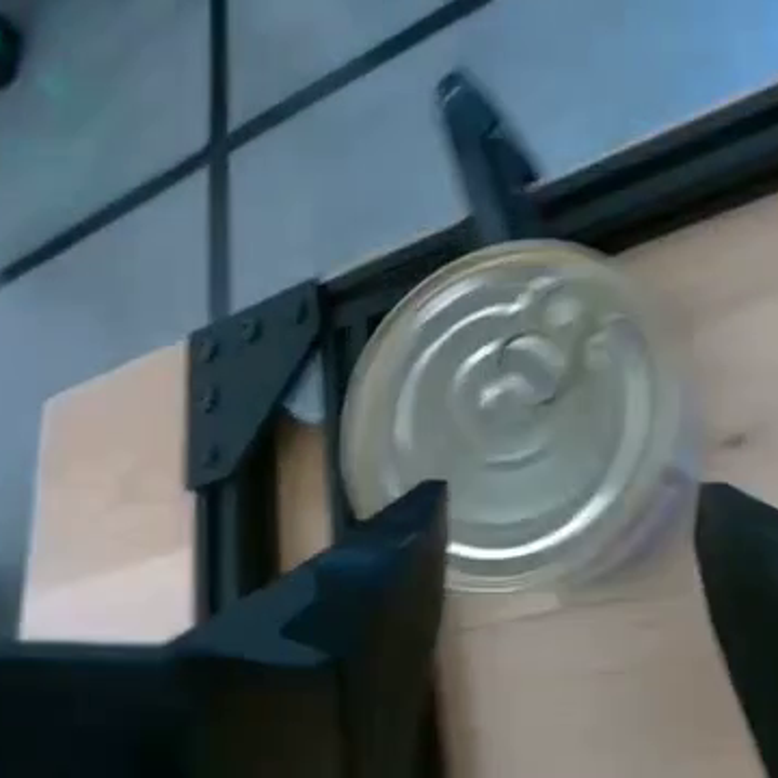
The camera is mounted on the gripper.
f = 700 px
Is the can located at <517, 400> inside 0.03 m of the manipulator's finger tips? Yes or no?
No.

